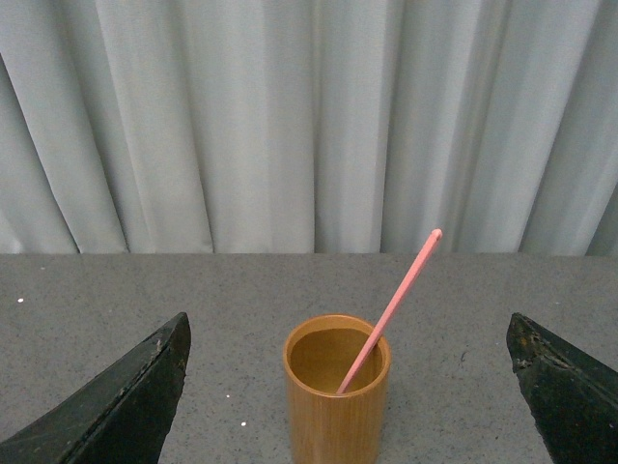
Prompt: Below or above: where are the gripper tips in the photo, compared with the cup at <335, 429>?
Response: above

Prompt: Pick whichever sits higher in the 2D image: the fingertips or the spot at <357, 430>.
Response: the fingertips

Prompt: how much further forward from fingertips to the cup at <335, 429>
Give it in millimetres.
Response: 95 mm

